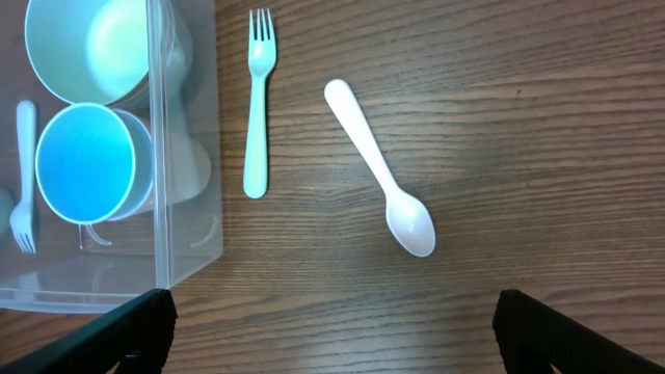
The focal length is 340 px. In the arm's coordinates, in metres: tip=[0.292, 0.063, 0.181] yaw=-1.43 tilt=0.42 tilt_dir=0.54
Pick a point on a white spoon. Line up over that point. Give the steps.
White spoon: pixel (407, 216)
Spot straight below the gripper: (370, 217)
Offset right in the picture ≈ 0.030 m
Offset up in the picture ≈ 0.003 m
Picture right, in the arm's axes = (cos(yaw), sin(yaw)) = (cos(-1.43), sin(-1.43)) = (0.140, -0.990)
Picture up, in the arm's axes = (-sin(yaw), cos(yaw)) = (0.990, 0.140)
Move = offset right · picture right + offset up · picture up = 0.030 · (0.140, -0.990) + 0.003 · (0.990, 0.140) = (0.007, -0.029) m
New position = tip + move = (0.292, 0.063) + (0.007, -0.029) = (0.299, 0.034) m
Length of the move = √(0.007² + (-0.029)²) = 0.030 m
Lined up before the move (within 0.02 m)? 0.030 ≥ 0.02, so no
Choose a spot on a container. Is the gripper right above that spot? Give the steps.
Container: pixel (98, 263)
Spot straight below the gripper: (370, 217)
Offset right in the picture ≈ -0.264 m
Offset up in the picture ≈ -0.052 m
Picture right, in the arm's axes = (cos(yaw), sin(yaw)) = (cos(-1.43), sin(-1.43)) = (0.140, -0.990)
Picture up, in the arm's axes = (-sin(yaw), cos(yaw)) = (0.990, 0.140)
Move = offset right · picture right + offset up · picture up = -0.264 · (0.140, -0.990) + (-0.052) · (0.990, 0.140) = (-0.088, 0.254) m
New position = tip + move = (0.292, 0.063) + (-0.088, 0.254) = (0.204, 0.317) m
Length of the move = √((-0.088)² + 0.254²) = 0.269 m
Lined up (within 0.02 m)? 0.269 ≥ 0.02, so no
